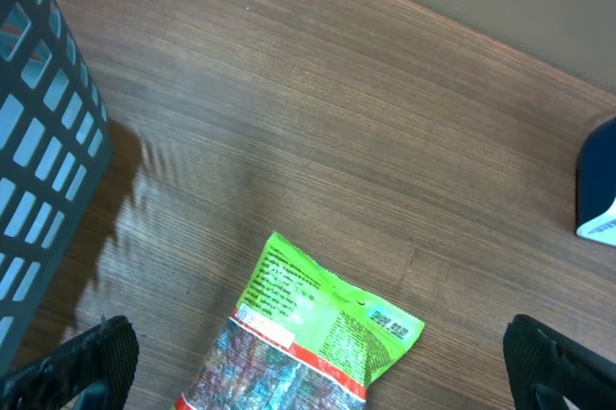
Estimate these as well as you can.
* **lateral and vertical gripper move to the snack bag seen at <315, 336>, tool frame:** 0.4 centimeters to the left, then 13.2 centimeters down
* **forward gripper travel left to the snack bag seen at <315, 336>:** 13.0 centimeters
